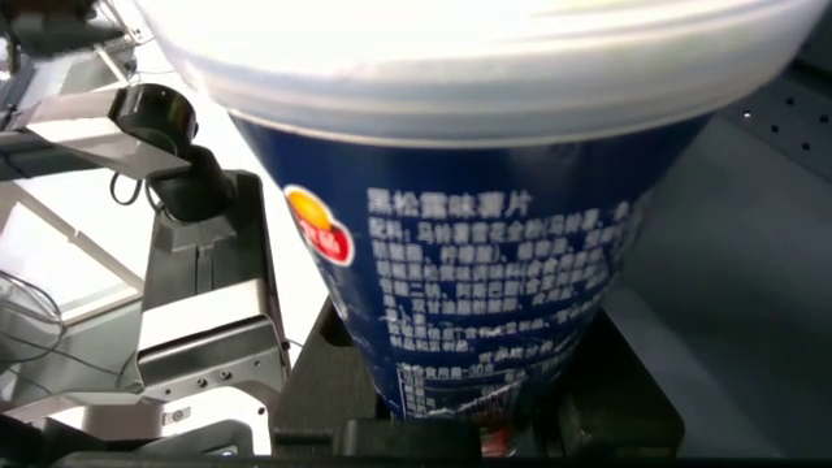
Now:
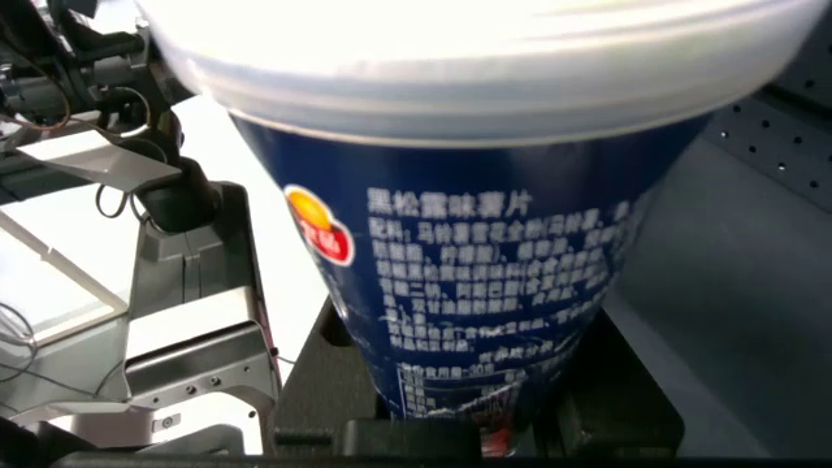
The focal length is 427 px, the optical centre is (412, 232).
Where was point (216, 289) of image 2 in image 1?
[228, 281]
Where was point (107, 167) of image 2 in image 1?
[117, 154]
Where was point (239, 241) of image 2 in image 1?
[253, 231]
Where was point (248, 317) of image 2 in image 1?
[260, 311]
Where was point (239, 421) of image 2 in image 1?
[248, 417]
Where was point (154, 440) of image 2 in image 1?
[163, 433]
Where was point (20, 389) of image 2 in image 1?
[49, 367]
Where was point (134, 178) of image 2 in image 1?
[144, 168]
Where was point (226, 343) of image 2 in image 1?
[237, 337]
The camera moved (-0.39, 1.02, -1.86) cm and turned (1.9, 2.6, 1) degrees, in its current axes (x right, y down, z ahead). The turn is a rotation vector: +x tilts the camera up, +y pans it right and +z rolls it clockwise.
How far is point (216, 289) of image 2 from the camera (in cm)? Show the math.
Same point in image 1: (228, 281)
Lens distortion: small
Without the rotation = (228, 281) rotated by (-1.9, -2.6, -1) degrees = (205, 300)
Disparity in x = 205 - 216 = -11 px
Pixels from centre = 205 - 412 = -207 px
Depth = (focal length * move right - pixels from centre * move ahead) / disparity = (427 * (-0.39) - (-207) * (-1.86)) / (-11) = (-166.53 - 385.02) / (-11) = -551.55 / (-11) = 50.1 cm
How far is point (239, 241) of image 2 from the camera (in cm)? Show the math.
Same point in image 1: (253, 231)
Lens distortion: small
Without the rotation = (253, 231) rotated by (-1.9, -2.6, -1) degrees = (231, 248)
Disparity in x = 231 - 239 = -8 px, too small to triangulate
Depth by eye ~ 54.6 cm
